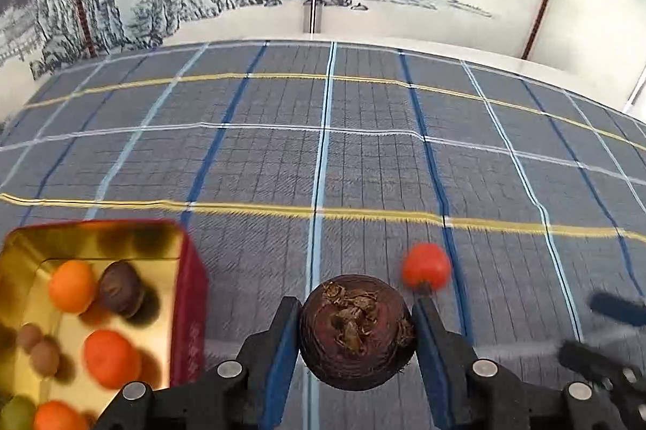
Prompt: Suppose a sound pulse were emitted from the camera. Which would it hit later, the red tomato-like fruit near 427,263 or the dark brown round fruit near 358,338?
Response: the red tomato-like fruit

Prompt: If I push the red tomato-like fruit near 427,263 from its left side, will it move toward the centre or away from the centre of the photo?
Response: away from the centre

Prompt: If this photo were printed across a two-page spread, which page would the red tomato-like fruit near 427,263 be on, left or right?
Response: right

